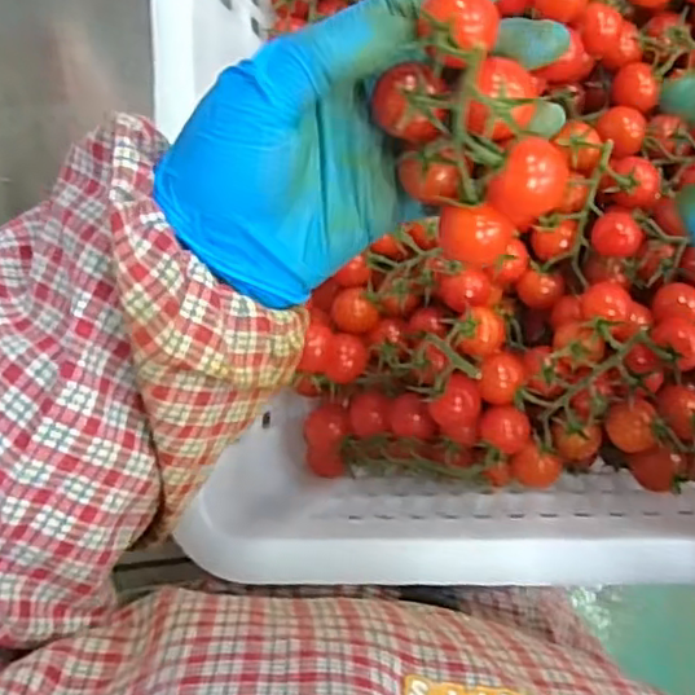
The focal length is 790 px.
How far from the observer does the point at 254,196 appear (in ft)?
0.806

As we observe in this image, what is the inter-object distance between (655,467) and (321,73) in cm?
24.7

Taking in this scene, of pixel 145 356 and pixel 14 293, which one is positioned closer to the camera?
pixel 145 356

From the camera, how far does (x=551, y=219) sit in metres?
0.387

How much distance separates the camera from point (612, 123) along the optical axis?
0.385 metres

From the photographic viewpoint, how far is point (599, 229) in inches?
14.45

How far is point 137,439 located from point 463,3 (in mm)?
172

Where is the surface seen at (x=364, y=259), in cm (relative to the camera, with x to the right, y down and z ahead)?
(1.0, -4.8, 41.6)

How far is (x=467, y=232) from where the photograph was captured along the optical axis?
0.264 m

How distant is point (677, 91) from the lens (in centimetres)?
24.5

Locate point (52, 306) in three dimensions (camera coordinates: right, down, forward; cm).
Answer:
(-9.1, -1.4, 25.8)

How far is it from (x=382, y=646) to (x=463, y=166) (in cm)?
15.1

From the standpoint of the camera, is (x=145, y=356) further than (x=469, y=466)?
No

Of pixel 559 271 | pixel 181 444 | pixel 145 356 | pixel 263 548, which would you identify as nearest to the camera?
pixel 145 356

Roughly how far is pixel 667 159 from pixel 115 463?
11.62 inches

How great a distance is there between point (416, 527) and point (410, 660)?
0.112m

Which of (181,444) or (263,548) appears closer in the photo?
(181,444)

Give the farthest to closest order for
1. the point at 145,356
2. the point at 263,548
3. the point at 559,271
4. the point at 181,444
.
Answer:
1. the point at 559,271
2. the point at 263,548
3. the point at 181,444
4. the point at 145,356

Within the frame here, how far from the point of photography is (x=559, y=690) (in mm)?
251

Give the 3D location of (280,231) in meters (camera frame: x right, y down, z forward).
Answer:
(-0.021, -0.039, 0.260)

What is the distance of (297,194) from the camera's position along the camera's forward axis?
10.27 inches

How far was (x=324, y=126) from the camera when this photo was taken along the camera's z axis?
26.1 centimetres

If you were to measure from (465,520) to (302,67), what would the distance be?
0.699 ft
